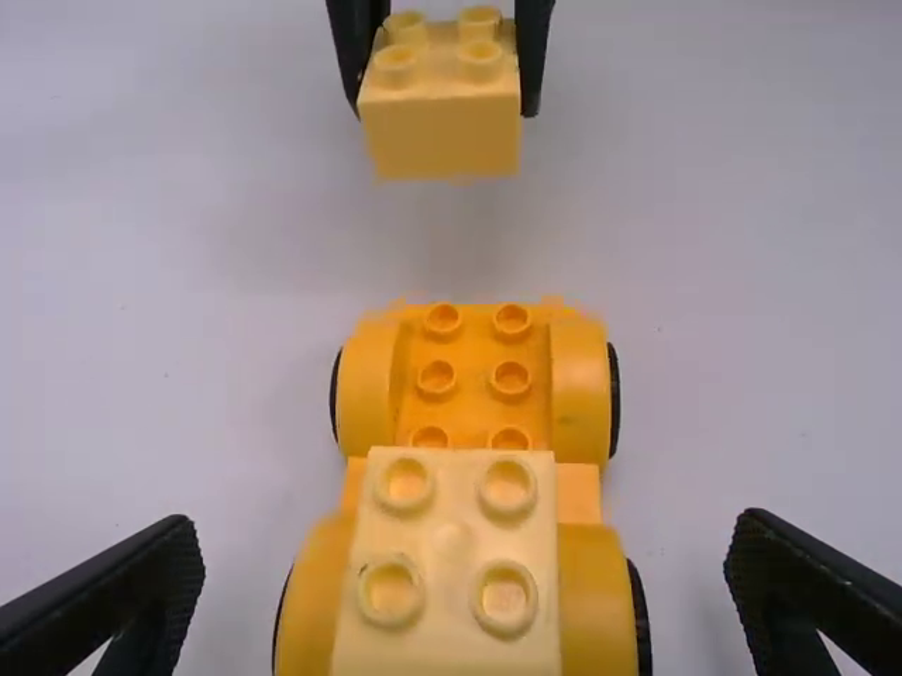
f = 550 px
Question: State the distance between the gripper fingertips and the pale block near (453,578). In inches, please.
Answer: 0.5 in

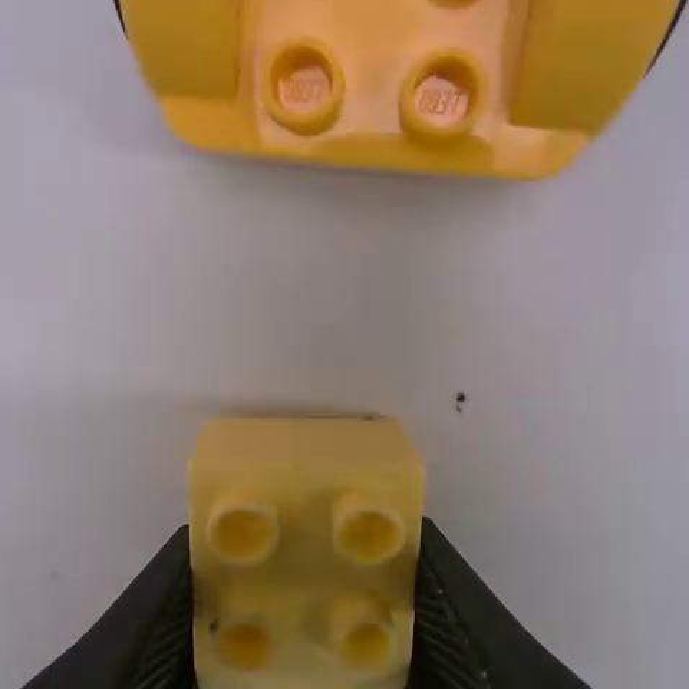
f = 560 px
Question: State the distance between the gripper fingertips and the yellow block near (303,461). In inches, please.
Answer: 1.1 in

